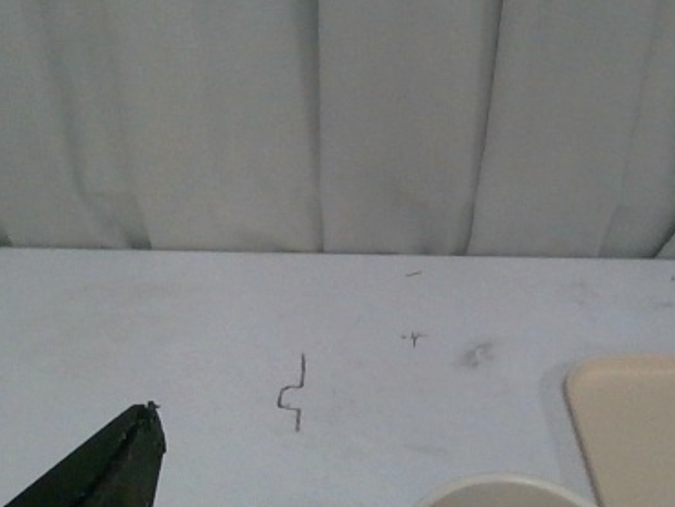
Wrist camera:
### How far do you reckon point (577,302) is from point (130,220)? (in inches)
14.3 inches

### Give me the range from the camera to point (648,171). (in inches)
21.5 inches

### Report the depth value at point (19,350). (in inches)
20.2 inches

### How far apart are point (648,171) and point (19,350) in real space, point to point? (in inches)
18.7 inches

### How much is the distance from point (630,355) to point (286,79)? (in inches)
11.9 inches

### Need depth of point (286,79) from the camera. (in inches)
20.0 inches

### How far from the camera would you say point (577,302) is? (in inches)
21.9 inches

